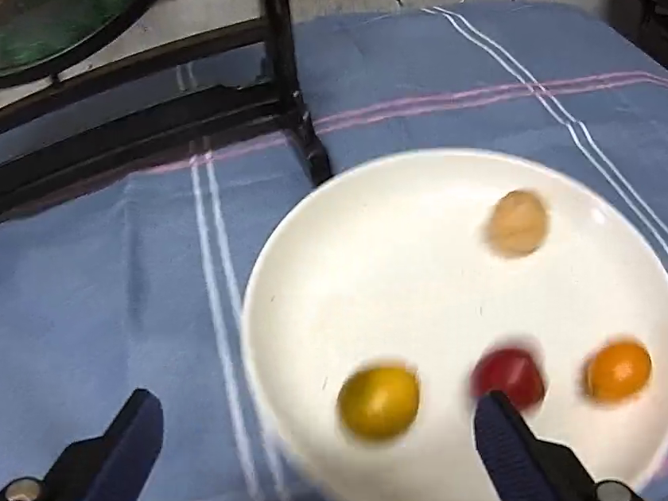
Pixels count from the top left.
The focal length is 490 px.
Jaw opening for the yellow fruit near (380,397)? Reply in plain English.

The real width of the yellow fruit near (380,397) is roughly 3.7 centimetres.

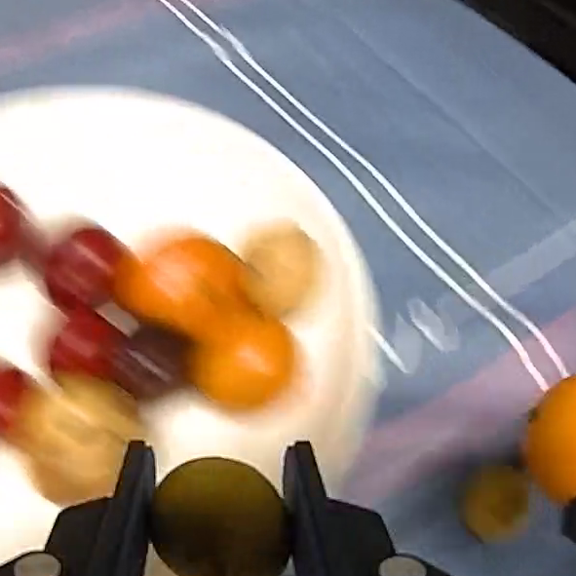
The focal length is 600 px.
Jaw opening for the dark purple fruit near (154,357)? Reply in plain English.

The real width of the dark purple fruit near (154,357) is roughly 2.5 centimetres.

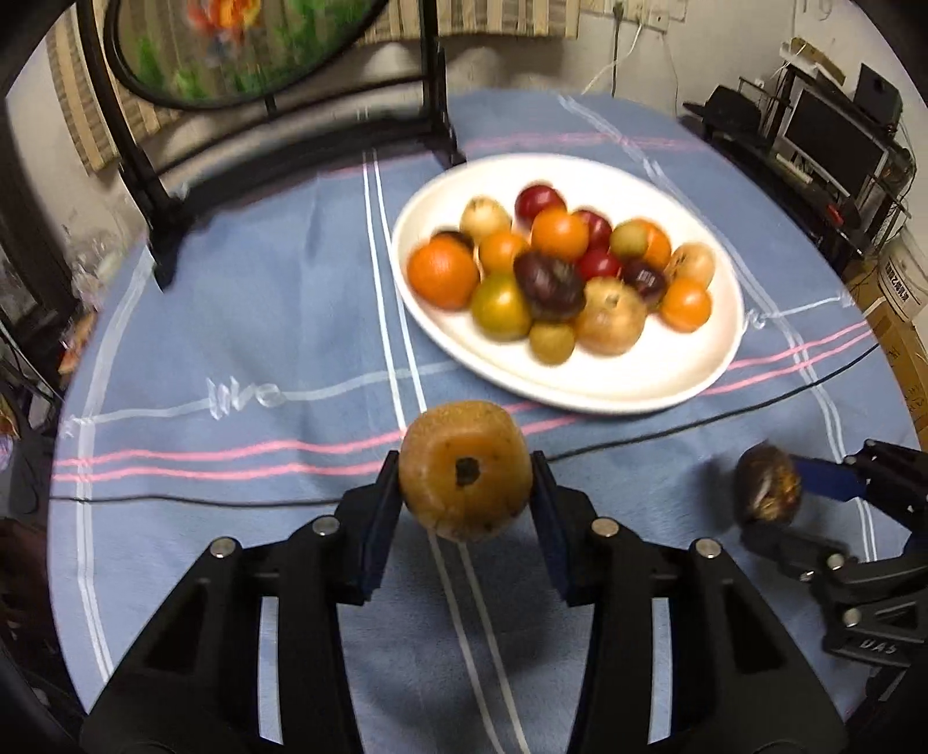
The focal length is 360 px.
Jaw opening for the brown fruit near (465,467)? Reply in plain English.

The real width of the brown fruit near (465,467) is roughly 4.1 centimetres.

